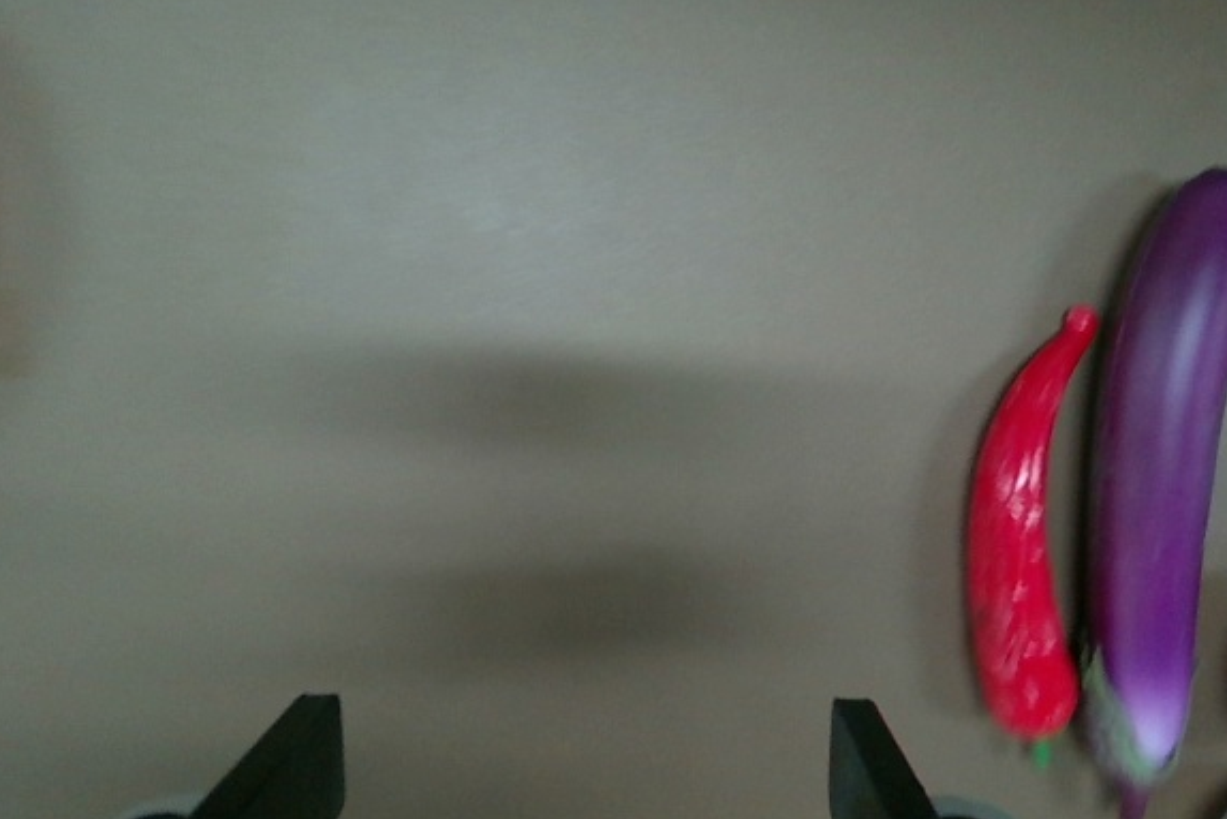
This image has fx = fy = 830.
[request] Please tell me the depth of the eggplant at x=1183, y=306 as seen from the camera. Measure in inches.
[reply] About 11.0 inches.
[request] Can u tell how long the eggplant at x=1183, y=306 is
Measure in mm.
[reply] 227 millimeters.
